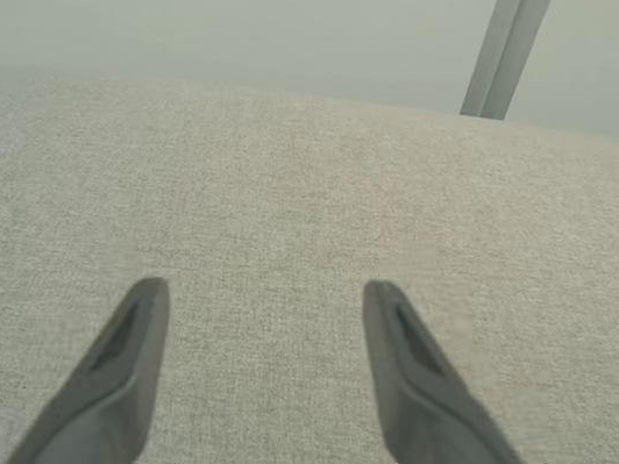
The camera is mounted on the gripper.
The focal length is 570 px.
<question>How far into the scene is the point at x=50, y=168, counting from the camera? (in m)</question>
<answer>Looks like 0.321m.</answer>
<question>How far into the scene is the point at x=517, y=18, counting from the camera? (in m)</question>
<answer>Looks like 0.791m.</answer>
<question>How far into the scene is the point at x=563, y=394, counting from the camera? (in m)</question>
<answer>Looks like 0.242m.</answer>
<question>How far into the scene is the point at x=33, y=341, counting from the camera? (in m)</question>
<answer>Looks like 0.216m.</answer>
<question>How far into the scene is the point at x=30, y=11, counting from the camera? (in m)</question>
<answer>Looks like 0.737m.</answer>
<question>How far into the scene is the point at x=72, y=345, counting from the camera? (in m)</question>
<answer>Looks like 0.218m.</answer>
